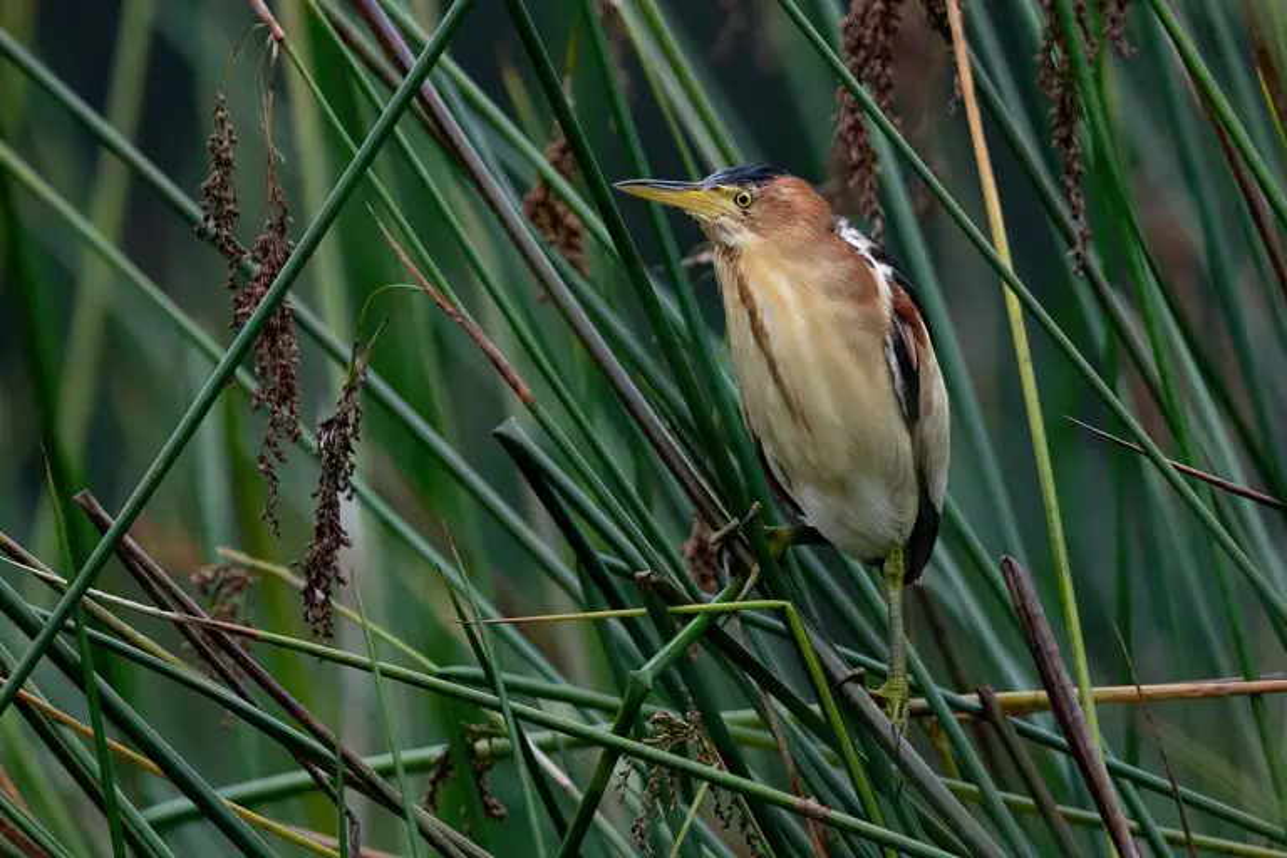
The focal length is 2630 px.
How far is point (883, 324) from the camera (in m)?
1.210
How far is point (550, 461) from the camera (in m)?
0.978
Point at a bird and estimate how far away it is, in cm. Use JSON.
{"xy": [826, 376], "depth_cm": 120.3}
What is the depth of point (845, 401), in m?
1.207
